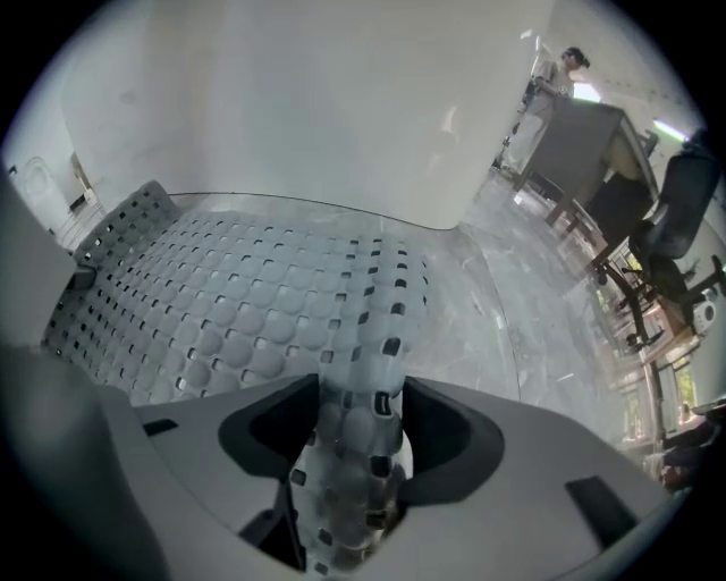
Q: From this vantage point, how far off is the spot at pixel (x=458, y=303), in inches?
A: ~6.9 in.
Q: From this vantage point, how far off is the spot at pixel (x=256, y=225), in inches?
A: ~6.1 in.
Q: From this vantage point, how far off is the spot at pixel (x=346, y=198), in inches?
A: ~9.2 in.
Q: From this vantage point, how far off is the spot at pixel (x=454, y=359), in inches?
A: ~5.5 in.
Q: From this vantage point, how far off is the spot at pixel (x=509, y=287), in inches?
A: ~8.3 in.
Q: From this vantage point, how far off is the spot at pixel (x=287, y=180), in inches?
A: ~8.8 in.
